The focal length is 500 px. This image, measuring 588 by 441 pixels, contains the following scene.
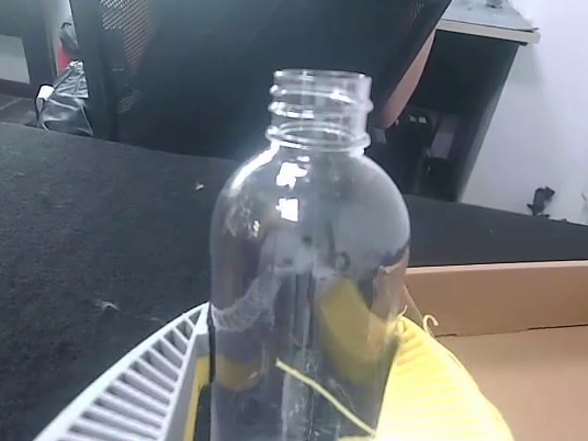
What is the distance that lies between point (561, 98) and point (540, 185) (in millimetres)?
309

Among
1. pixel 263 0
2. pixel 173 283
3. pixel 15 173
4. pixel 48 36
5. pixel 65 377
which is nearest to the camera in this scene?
pixel 65 377

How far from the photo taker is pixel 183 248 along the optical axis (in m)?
0.341

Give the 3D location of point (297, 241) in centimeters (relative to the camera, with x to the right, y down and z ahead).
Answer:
(0.1, 0.4, 9.5)

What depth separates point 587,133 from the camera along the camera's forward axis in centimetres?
162.7

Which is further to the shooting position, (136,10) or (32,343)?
(136,10)

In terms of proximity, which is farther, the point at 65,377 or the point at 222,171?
the point at 222,171

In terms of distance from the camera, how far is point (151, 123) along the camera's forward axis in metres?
0.668

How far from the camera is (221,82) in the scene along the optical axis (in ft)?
2.050

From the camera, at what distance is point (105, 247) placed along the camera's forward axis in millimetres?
330

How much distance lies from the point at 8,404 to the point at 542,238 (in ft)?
1.284

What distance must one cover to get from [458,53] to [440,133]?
0.378 meters

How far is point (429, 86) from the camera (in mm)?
1834

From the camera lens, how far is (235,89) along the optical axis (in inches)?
24.67

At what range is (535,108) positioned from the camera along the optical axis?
5.720 feet

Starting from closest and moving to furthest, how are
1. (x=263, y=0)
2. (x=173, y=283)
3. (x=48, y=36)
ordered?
(x=173, y=283)
(x=263, y=0)
(x=48, y=36)

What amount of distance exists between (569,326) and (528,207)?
1661mm

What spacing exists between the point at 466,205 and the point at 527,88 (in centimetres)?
150.9

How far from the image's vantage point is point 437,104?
1.878 m

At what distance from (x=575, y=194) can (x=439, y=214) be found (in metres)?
1.514

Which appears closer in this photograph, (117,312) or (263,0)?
(117,312)

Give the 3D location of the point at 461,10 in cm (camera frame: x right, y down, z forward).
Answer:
(53.4, -67.1, 164.1)

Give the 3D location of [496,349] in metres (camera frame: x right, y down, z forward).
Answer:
(0.120, 0.077, 0.302)
